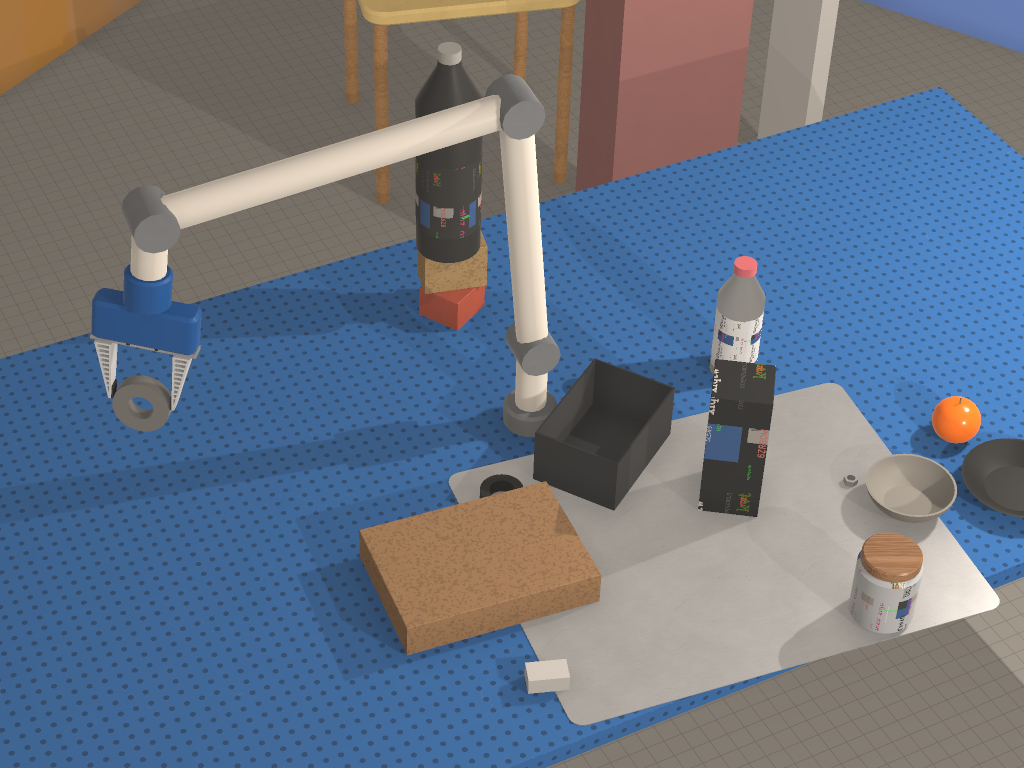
Question: How far does the block seen at (547, 676) sit from the box seen at (737, 437)? Reply in plain English.
Answer: My estimate is 39 cm.

Question: What is the distance between the camera and the block seen at (547, 676)? Reply in plain English.
Answer: Its depth is about 243 cm.

Question: the depth at the bottle seen at (739, 315)? Reply in plain English.
Answer: Close to 278 cm.

Question: What's the z-distance of pixel (309, 517) from the camera? Reply in plain English.
Answer: Roughly 265 cm.

